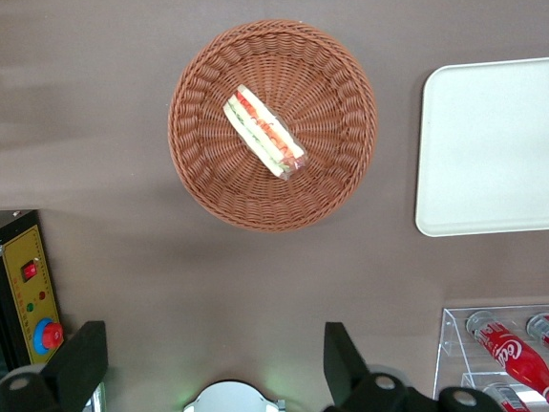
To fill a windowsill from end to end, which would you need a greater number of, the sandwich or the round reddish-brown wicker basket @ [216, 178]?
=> the sandwich
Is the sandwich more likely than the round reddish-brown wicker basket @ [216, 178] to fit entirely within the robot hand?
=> yes
